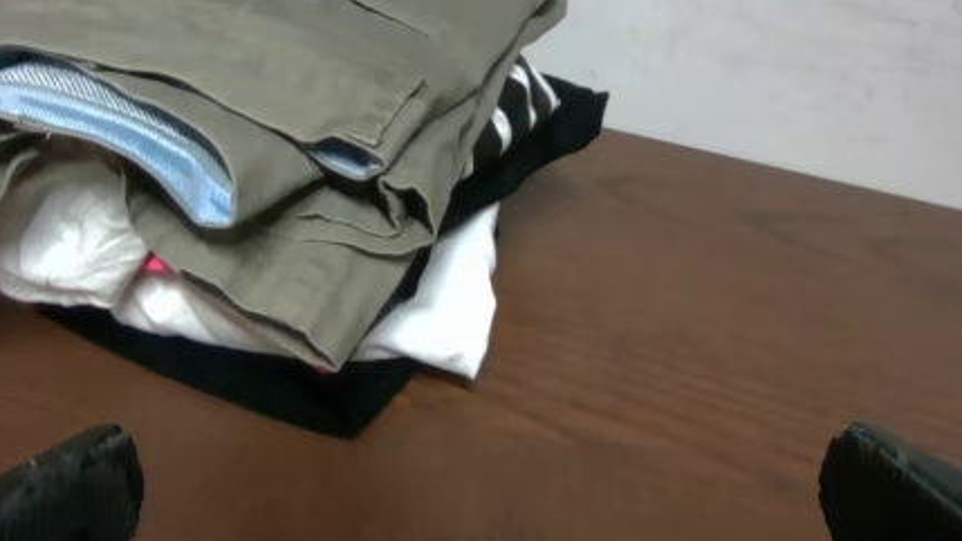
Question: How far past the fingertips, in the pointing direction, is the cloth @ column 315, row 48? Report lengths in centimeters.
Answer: Roughly 19.2 centimeters.

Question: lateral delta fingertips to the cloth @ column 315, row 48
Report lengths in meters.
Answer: From here, 0.063 meters to the left.

